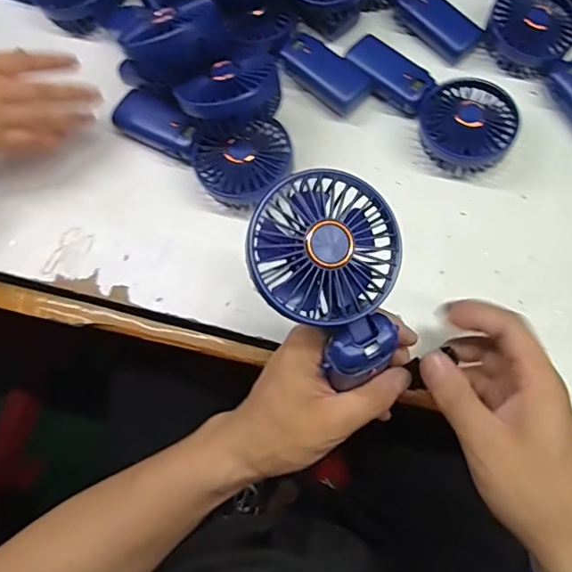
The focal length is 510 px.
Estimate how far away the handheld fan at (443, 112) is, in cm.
48.2
